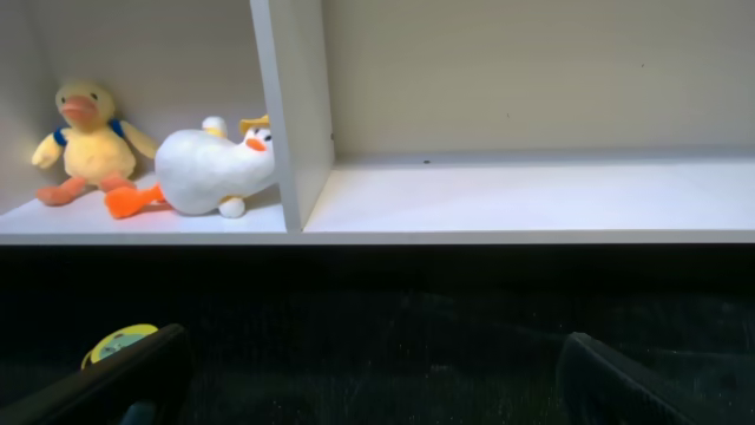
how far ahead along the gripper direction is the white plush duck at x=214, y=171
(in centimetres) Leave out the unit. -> 23.8
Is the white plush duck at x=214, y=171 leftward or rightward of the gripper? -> left
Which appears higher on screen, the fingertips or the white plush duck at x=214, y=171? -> the white plush duck at x=214, y=171
